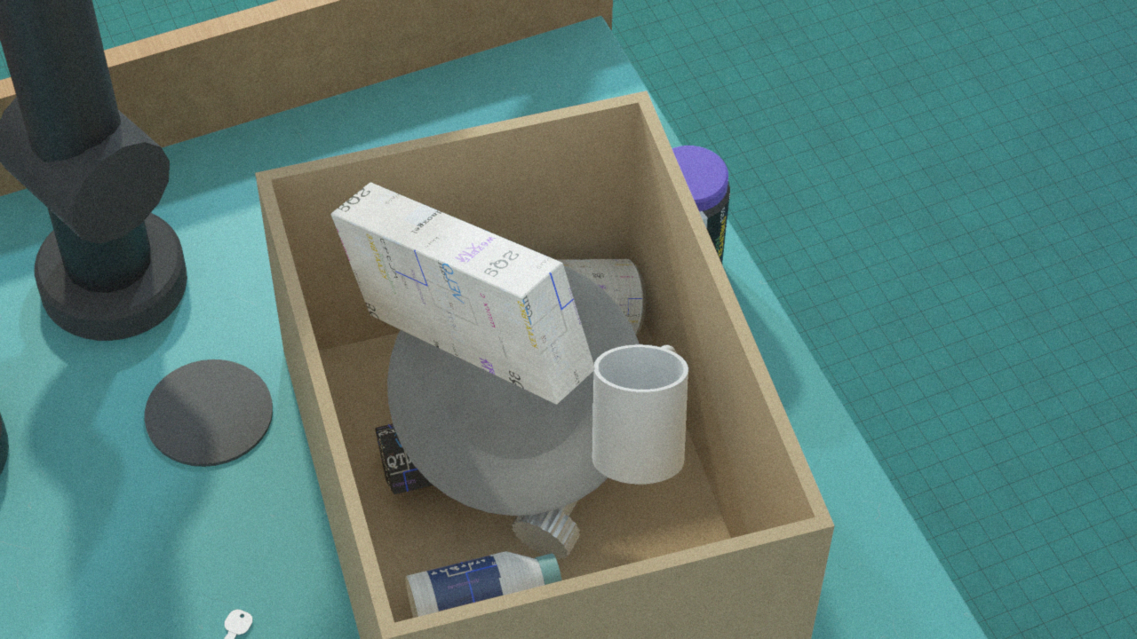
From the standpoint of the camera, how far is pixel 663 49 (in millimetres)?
2989

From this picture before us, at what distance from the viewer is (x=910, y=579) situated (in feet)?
5.326

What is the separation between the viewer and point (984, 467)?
2576 millimetres

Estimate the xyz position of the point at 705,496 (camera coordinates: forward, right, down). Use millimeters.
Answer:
(1663, 106, 137)

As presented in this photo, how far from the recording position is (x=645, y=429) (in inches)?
59.34

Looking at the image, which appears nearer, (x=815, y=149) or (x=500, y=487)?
(x=500, y=487)

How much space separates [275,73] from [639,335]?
1.312 ft

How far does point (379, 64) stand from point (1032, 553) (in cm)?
105.0

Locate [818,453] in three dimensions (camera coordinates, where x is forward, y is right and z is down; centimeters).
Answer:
(169.1, 19.6, 10.6)

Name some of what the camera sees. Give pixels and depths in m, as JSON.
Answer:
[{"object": "mug", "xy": [640, 414], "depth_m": 1.501}, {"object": "coaster", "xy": [208, 413], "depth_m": 1.704}]

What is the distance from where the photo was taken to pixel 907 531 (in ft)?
5.411

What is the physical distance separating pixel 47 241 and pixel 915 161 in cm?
142.3

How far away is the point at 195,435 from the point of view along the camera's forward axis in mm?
1691

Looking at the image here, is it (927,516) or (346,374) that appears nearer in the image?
(346,374)

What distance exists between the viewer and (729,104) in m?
2.928

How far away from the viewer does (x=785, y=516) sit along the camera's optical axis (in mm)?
1469

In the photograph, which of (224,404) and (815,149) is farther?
(815,149)

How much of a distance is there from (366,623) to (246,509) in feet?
0.730
